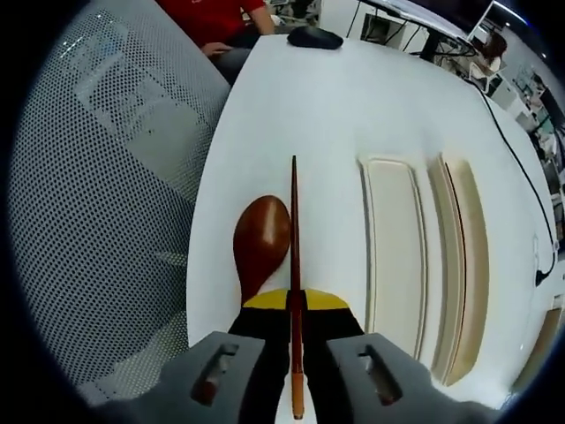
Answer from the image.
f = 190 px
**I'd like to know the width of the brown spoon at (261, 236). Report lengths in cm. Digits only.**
3.8

